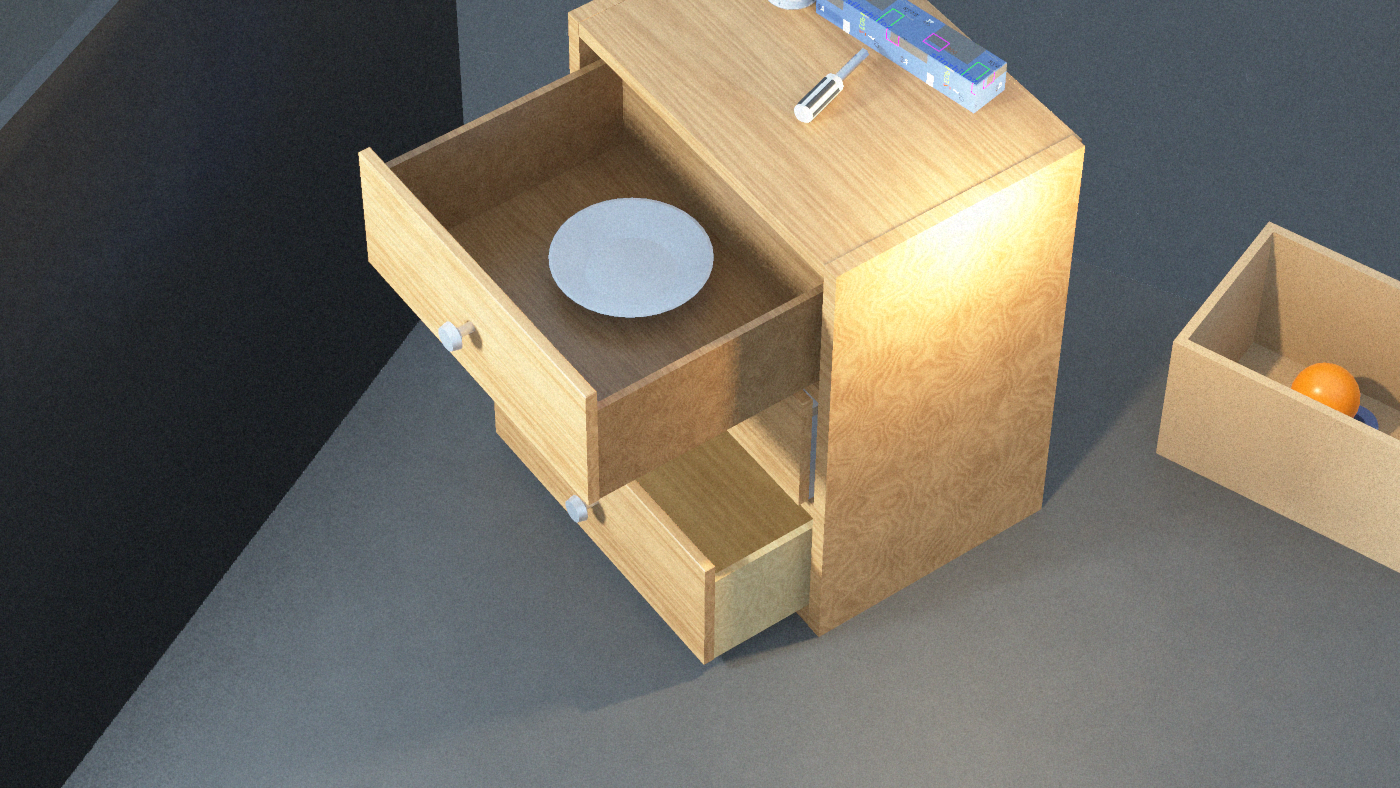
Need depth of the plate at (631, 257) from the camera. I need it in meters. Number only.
3.36
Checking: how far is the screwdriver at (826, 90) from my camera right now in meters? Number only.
3.25
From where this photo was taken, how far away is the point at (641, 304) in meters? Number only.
3.32
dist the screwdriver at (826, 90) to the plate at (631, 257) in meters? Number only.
0.26
